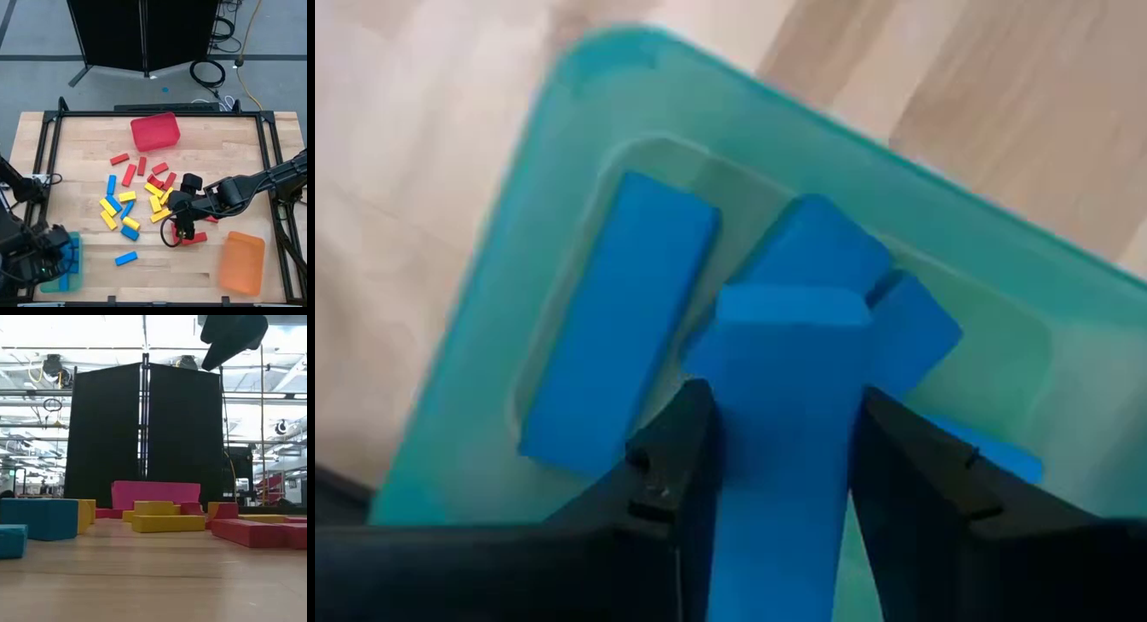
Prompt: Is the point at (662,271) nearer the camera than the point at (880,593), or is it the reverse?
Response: the point at (880,593)

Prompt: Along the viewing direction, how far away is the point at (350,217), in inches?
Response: 6.7 inches

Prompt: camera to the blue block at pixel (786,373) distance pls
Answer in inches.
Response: 3.4 inches

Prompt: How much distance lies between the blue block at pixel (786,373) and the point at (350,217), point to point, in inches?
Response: 6.1 inches

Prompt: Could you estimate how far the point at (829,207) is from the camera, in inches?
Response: 6.0 inches

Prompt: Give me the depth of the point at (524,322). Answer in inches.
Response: 7.0 inches

